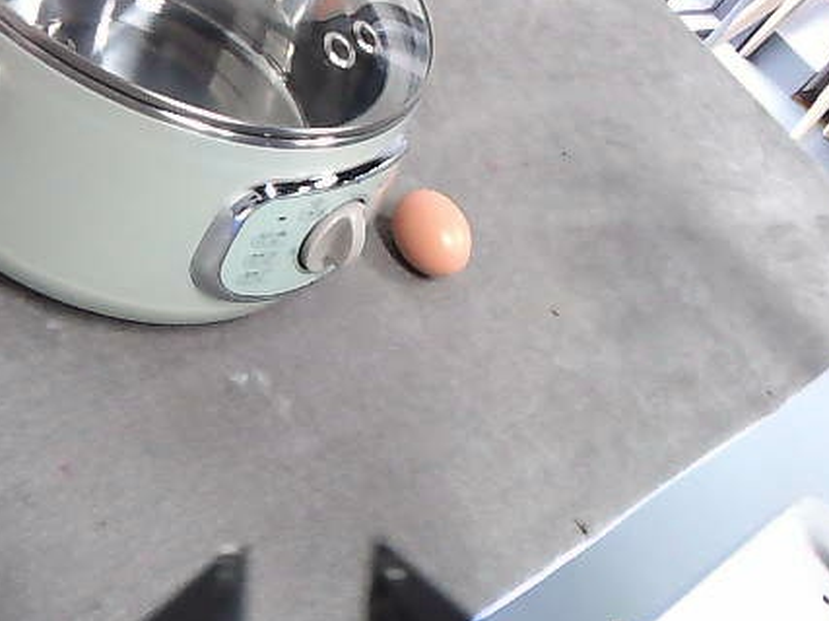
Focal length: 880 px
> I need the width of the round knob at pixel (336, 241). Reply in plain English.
The round knob at pixel (336, 241): about 0.034 metres.
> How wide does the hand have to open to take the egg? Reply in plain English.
It measures about 0.048 metres.
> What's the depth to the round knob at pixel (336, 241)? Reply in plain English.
Looks like 0.395 metres.
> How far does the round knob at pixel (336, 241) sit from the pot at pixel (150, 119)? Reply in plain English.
That's roughly 0.108 metres.
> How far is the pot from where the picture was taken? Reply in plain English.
About 0.317 metres from the camera.
